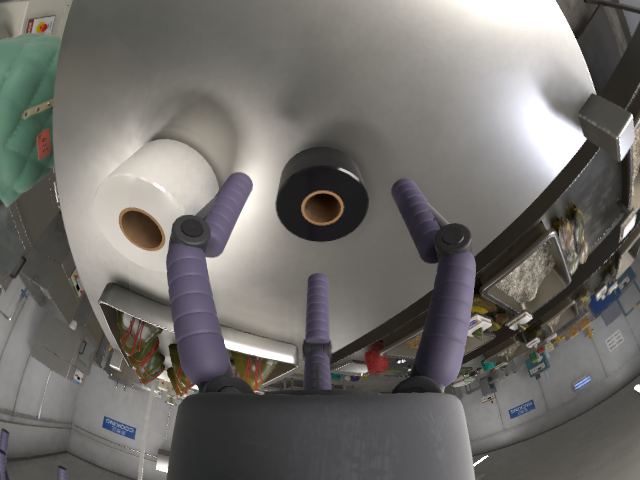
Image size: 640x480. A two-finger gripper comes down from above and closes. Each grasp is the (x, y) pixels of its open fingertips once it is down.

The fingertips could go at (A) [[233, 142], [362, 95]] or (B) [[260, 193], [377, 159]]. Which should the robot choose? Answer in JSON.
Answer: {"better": "B", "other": "misses"}

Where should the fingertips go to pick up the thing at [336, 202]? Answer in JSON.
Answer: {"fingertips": [[263, 193], [378, 184]]}

